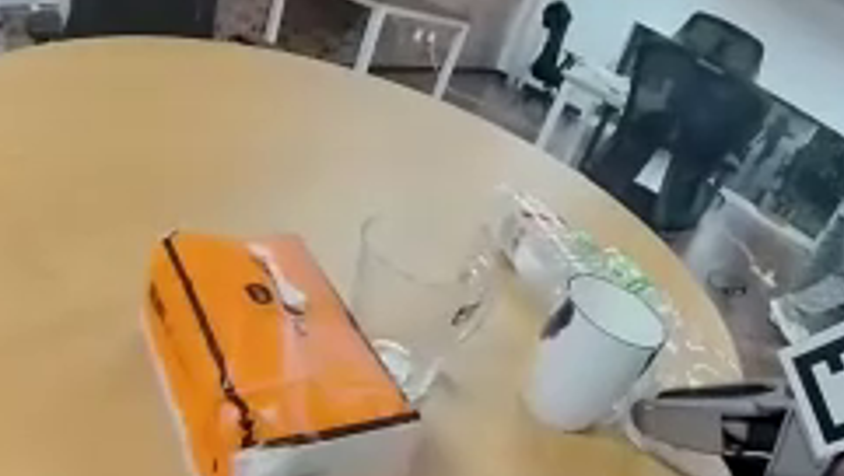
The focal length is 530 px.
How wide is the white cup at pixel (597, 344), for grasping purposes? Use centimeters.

7.1 centimeters

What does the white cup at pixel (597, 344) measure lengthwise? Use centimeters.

10.7 centimeters

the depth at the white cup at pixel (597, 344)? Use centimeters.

32.4 centimeters

